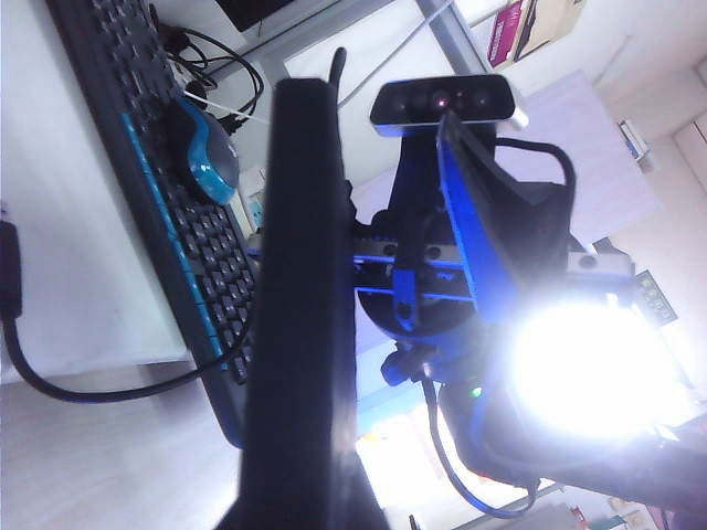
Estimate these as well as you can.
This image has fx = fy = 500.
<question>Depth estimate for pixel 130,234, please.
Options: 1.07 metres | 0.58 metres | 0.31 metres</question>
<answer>0.31 metres</answer>
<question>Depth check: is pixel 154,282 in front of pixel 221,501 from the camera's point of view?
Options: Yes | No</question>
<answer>Yes</answer>
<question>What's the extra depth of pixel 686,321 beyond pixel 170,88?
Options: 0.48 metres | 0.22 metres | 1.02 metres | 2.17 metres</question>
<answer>2.17 metres</answer>
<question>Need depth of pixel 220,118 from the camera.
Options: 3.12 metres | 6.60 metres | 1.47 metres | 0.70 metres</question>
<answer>0.70 metres</answer>
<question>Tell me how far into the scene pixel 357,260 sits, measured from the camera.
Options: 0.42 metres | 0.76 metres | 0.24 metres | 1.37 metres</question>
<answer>0.24 metres</answer>
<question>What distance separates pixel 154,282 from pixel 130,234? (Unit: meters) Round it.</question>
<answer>0.03 metres</answer>
